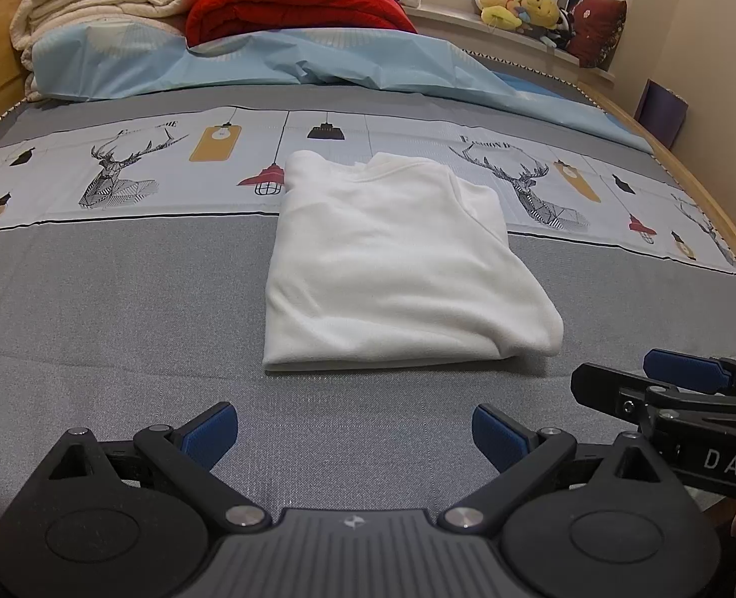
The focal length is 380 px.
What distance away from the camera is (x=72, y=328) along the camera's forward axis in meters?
0.270

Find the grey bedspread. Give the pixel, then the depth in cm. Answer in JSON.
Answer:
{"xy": [91, 302], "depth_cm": 29.1}

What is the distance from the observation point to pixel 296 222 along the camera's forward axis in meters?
0.325

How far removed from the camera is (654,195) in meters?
0.655

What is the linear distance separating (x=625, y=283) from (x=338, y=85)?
670mm

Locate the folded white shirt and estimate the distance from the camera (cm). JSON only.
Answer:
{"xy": [397, 272], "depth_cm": 30.7}

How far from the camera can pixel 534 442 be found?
0.299ft

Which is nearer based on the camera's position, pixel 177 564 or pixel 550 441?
pixel 177 564

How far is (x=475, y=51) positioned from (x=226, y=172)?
1.230 meters

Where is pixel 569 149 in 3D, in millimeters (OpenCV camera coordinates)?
(442, -332, 689)

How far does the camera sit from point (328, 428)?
0.829 feet

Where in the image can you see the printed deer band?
[116,177]

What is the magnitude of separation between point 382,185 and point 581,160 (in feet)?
1.803

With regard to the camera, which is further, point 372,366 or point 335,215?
point 335,215

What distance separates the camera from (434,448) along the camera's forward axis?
252 millimetres

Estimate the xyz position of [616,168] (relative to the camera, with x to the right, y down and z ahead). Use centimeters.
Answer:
(58.0, -31.1, 69.5)

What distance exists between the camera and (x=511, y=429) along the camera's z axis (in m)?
0.105

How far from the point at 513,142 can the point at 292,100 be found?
0.430 meters

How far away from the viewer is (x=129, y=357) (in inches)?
10.38

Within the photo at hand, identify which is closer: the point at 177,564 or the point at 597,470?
the point at 177,564
